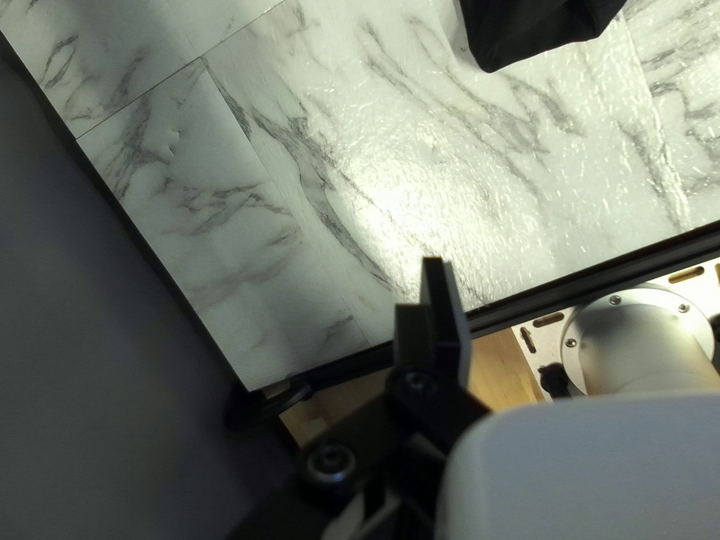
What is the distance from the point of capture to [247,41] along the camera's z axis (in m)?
0.452

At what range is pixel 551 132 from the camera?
0.427 meters

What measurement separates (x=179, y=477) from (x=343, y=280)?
0.241 metres

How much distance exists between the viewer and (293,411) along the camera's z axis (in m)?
0.614

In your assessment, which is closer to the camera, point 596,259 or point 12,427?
point 12,427

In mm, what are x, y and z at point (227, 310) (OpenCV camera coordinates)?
(-138, 42, 566)

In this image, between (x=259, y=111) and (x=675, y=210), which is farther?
(x=259, y=111)

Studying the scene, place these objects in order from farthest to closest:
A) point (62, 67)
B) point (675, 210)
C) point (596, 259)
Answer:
point (62, 67) > point (596, 259) > point (675, 210)

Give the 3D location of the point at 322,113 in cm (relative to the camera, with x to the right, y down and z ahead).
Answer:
(-3.1, -13.2, 46.2)

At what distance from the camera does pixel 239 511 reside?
560 millimetres

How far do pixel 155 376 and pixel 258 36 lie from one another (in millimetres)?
325

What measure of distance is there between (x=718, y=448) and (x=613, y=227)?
0.415 m

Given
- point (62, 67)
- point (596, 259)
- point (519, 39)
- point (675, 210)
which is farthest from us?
point (62, 67)

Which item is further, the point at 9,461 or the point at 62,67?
the point at 62,67

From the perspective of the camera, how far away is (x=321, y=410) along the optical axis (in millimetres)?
604

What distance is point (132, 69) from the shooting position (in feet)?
1.586

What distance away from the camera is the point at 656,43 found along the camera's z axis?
0.386 meters

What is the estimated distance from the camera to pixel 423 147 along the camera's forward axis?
0.454m

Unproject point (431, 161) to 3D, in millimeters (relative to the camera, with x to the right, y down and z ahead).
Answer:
(60, -91, 458)

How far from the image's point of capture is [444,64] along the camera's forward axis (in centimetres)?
42.5

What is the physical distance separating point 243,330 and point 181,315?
0.068m

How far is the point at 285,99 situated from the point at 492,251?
0.221m

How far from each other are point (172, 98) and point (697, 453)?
500mm
